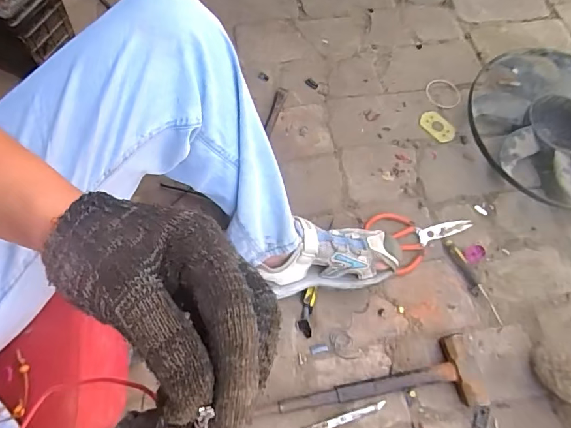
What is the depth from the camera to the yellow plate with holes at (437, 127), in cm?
84.7
